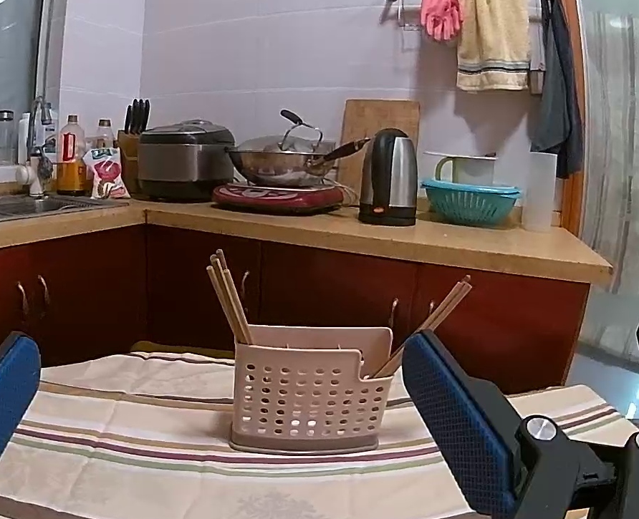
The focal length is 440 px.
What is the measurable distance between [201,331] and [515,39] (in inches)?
48.96

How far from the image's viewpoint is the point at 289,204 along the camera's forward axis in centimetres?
111.0

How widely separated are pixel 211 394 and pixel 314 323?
0.40 m

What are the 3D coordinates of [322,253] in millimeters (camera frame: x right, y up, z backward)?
(6, 12, -958)

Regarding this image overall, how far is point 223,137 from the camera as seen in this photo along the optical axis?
1309 millimetres

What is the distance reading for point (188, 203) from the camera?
1.25 m

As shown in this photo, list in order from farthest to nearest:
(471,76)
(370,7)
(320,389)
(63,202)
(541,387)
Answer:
(370,7) → (471,76) → (63,202) → (541,387) → (320,389)

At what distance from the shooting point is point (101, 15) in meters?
1.44

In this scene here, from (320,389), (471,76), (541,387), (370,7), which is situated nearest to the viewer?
(320,389)

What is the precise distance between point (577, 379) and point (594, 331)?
0.687 ft

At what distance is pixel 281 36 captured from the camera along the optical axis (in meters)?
1.48

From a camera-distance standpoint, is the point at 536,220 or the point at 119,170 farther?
the point at 119,170

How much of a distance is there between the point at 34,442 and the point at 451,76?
4.683 ft

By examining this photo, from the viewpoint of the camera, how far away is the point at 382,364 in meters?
0.54

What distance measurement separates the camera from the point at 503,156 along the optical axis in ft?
4.26

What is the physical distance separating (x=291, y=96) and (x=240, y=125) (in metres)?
0.23

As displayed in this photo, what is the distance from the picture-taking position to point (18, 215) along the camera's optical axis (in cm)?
82.2

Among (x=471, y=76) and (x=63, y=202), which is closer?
(x=63, y=202)

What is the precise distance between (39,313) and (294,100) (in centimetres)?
111.0

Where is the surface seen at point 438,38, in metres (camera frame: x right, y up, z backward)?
(0.386, 0.638, -1.175)

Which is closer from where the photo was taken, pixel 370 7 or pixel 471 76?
pixel 471 76

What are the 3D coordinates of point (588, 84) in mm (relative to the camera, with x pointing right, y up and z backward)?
(989, 563, -1264)

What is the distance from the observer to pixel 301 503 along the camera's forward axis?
1.369 ft
